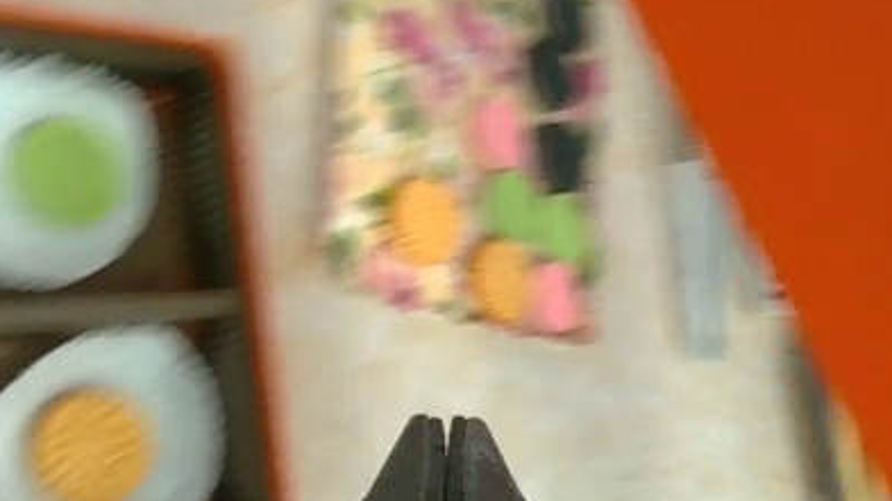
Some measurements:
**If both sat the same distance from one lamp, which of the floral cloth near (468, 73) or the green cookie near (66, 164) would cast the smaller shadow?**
the green cookie

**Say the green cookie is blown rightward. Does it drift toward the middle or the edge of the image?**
the middle

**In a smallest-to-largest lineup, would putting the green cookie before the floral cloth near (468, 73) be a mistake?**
no

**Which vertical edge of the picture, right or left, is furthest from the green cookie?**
right

